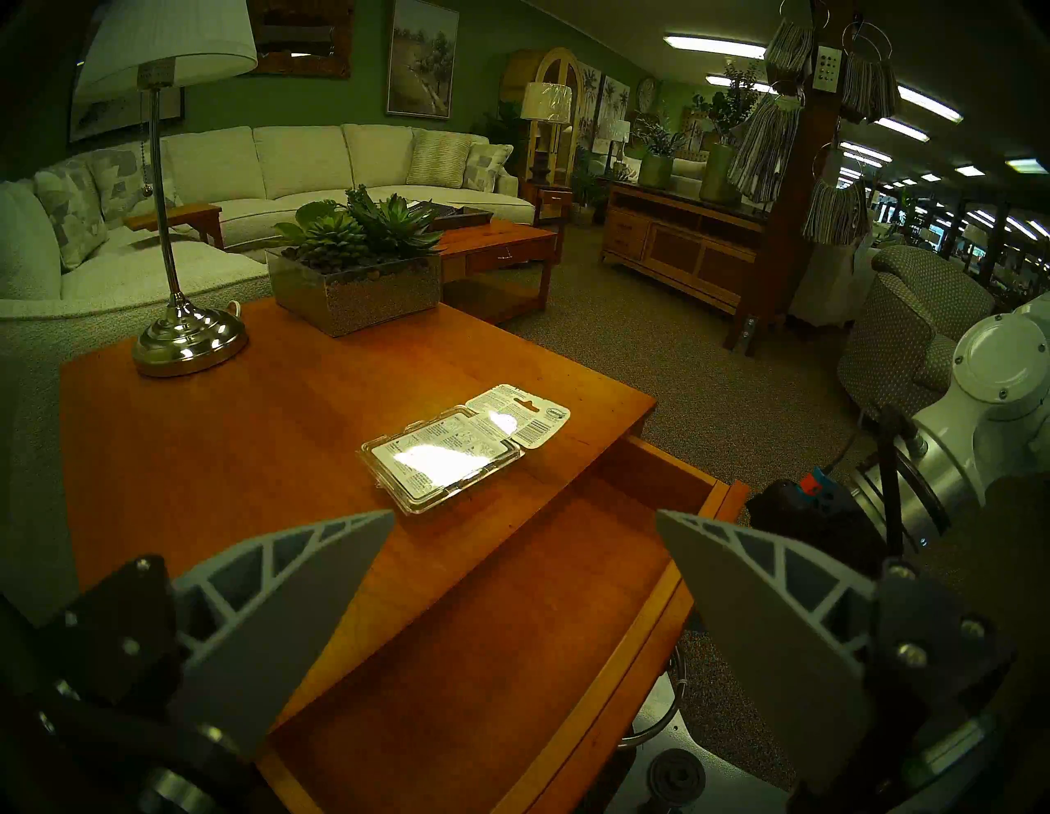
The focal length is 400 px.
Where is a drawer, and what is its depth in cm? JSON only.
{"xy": [625, 230], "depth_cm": 306.0}
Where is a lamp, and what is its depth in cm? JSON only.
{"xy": [548, 103], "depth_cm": 263.2}
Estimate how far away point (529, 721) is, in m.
0.279
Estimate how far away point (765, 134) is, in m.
1.669
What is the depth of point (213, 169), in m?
1.959
